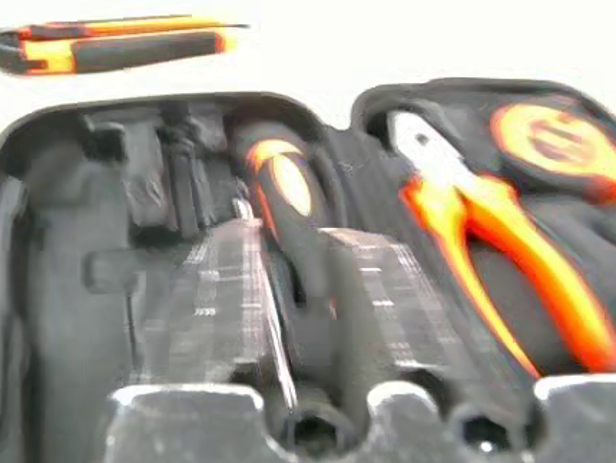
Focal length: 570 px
Estimate the camera's range to the point at <334, 195>.
Approximately 21.4 centimeters
Need the farther of the point at <516, 436> and the point at <17, 175> from the camera.
The point at <17, 175>
Which of the point at <214, 317> and the point at <27, 188> is at the front, depth-wise?
The point at <214, 317>
How far off is the point at <207, 258> from whoever took this picture?
Approximately 8.6 centimeters
